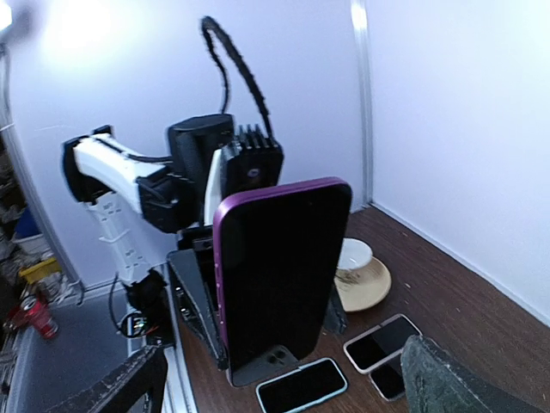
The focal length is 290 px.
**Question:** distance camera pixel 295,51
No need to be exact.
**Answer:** The depth is 73 centimeters.

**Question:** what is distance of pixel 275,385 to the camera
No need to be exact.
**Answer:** Close to 45 centimeters.

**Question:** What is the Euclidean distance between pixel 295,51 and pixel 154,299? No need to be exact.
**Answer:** About 72 centimeters apart.

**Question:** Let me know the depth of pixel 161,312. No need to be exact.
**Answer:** 61 centimeters from the camera.

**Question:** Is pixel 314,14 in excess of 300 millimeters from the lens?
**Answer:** yep

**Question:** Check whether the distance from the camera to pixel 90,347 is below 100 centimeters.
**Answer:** yep

